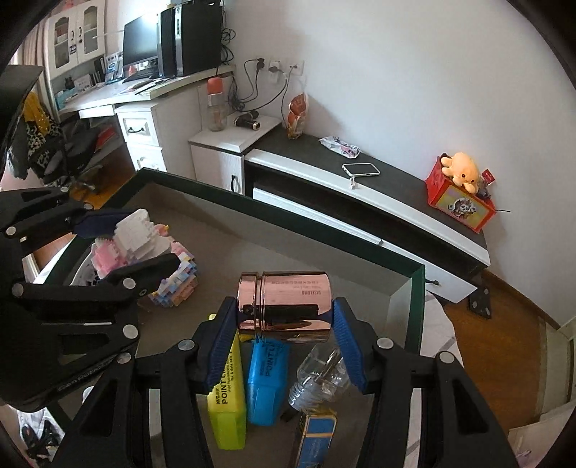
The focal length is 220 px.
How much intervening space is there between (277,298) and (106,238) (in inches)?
4.75

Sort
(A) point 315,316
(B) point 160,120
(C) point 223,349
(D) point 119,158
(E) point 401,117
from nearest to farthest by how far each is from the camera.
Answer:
(C) point 223,349, (A) point 315,316, (B) point 160,120, (E) point 401,117, (D) point 119,158

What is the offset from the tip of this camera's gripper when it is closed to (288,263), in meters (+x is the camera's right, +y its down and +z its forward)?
(0.003, -0.022, 0.067)

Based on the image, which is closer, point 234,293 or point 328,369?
point 328,369

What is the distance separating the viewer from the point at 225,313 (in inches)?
3.76

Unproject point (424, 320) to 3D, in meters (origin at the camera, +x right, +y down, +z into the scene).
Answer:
(0.135, 0.070, 0.173)

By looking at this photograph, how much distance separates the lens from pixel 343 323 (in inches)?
3.65

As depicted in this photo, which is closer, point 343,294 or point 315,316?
point 315,316

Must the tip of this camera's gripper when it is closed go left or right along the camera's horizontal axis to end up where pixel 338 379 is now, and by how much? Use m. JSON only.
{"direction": "right", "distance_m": 0.035}

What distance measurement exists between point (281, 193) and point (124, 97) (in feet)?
2.675

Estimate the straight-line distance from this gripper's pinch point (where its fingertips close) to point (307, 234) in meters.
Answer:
0.064

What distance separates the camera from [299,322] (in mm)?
109

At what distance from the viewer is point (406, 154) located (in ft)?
2.825

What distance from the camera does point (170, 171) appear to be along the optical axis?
855 mm

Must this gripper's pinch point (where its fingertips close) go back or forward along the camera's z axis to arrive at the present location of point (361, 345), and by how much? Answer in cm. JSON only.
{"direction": "back", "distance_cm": 5.6}

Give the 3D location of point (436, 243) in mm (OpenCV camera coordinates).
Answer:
(615, -13, 740)

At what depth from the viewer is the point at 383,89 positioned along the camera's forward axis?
0.687 meters

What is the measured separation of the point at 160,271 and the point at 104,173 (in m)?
1.983

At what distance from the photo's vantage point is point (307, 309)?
11.0 cm

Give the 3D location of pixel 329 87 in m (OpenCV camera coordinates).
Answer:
(0.206, -0.705, 0.785)

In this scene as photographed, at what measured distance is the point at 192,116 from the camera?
0.795m

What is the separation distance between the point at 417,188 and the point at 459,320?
0.778 meters

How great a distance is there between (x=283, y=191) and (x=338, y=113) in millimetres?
462

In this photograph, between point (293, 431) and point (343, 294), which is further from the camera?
point (343, 294)

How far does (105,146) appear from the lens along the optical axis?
1416 mm

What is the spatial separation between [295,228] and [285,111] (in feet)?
3.345

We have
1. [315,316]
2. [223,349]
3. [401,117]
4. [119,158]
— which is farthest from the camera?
[119,158]
